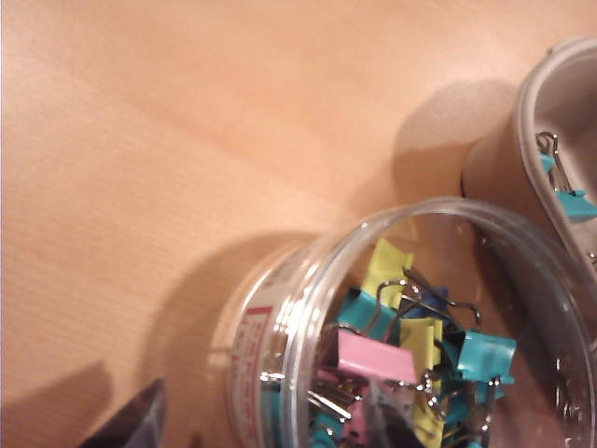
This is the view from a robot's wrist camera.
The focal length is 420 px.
**Question:** How far do the fingertips need to slide left or right to match up with the clips?
A. left by 3.7 cm
B. right by 3.7 cm
**Answer:** B. right by 3.7 cm

**Question:** Forward distance along the gripper's pointing direction, fingertips to the clips?
A. 1.7 cm
B. 2.8 cm
**Answer:** B. 2.8 cm

